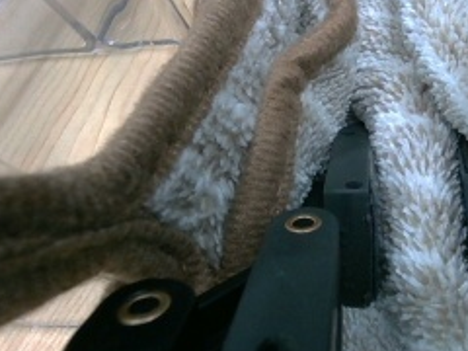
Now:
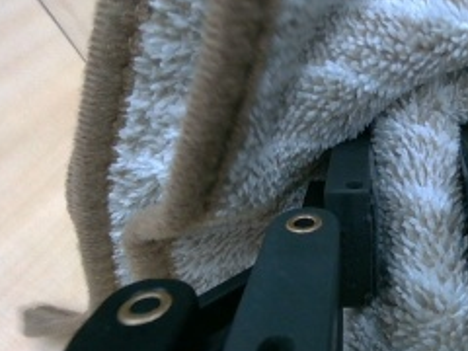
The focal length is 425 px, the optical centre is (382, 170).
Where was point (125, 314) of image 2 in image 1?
on the gripper
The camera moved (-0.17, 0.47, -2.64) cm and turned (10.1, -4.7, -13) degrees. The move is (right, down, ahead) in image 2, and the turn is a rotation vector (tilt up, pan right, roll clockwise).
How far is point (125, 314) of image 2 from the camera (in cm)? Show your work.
In image 1: it moves with the camera, so can't triangulate
Depth: about 5.8 cm
